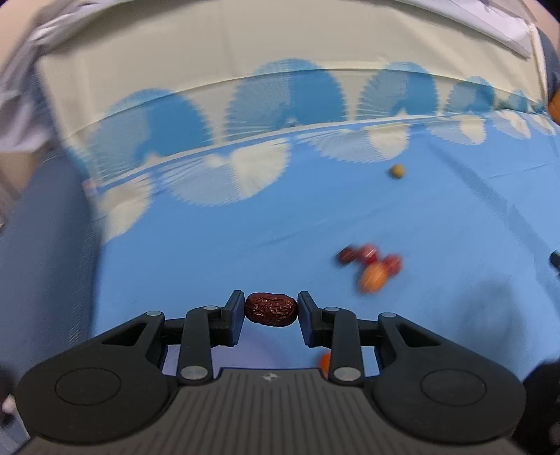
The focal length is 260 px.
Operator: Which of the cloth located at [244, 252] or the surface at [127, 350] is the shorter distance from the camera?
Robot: Going with the surface at [127, 350].
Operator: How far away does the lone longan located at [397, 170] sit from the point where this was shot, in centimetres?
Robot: 43 centimetres, roughly.
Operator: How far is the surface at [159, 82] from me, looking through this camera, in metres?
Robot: Approximately 0.40 metres.
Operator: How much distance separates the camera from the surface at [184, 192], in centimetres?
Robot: I'd estimate 49 centimetres.
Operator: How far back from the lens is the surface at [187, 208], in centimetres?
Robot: Looks like 47 centimetres.
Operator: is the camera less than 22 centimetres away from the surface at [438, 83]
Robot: no
